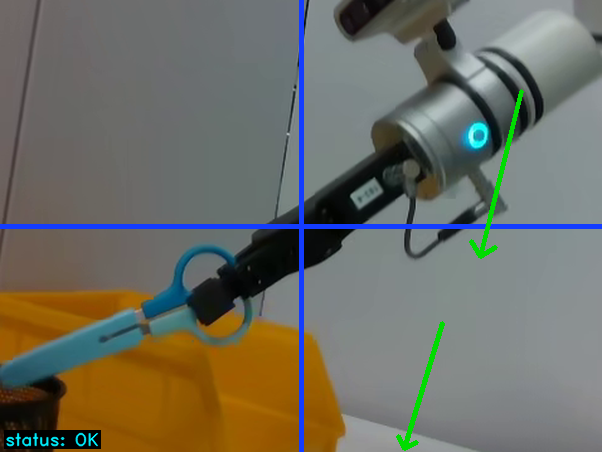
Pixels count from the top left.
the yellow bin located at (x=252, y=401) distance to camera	57 cm
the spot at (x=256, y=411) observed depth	56 cm
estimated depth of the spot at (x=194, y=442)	44 cm
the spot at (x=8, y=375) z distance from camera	40 cm
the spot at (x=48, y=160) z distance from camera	58 cm
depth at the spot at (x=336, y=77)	89 cm
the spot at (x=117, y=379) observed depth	47 cm
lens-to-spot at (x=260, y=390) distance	57 cm
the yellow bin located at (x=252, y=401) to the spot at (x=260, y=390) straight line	1 cm
